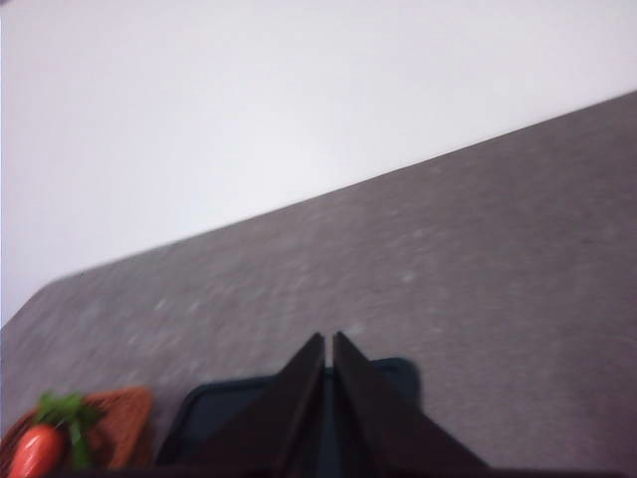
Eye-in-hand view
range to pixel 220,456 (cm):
7
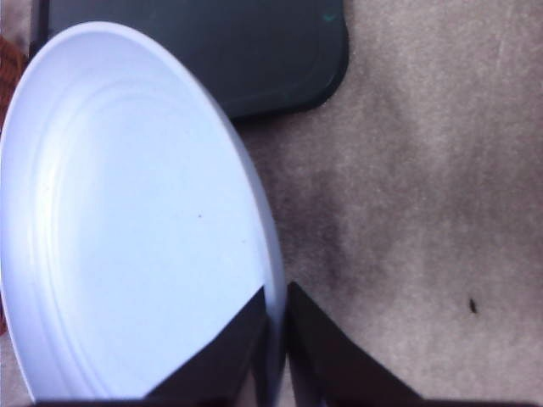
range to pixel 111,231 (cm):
19
